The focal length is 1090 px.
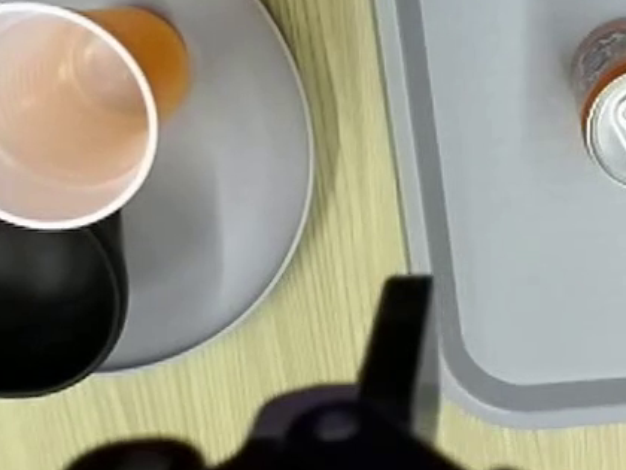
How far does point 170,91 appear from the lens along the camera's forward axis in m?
0.533

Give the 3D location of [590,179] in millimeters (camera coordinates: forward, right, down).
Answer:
(552, 144, -29)

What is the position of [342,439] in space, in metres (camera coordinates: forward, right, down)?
(0.116, 0.003, 0.021)

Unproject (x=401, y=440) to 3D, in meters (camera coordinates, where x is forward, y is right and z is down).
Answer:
(0.115, 0.009, 0.022)

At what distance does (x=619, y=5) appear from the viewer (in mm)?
519

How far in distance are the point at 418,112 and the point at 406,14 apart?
4.9 centimetres

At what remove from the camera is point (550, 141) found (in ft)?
1.802

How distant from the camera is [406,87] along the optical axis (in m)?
0.541

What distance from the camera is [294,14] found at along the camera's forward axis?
0.552 meters

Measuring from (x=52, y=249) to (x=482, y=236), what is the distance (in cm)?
22.0

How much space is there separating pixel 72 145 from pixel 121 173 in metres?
0.040

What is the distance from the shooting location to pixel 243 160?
0.580 m

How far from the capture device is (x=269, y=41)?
55.2 centimetres

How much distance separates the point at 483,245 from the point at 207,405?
184mm

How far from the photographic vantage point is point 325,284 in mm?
601

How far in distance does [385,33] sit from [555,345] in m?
0.195

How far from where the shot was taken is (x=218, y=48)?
0.560 metres

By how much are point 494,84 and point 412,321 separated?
0.420 meters
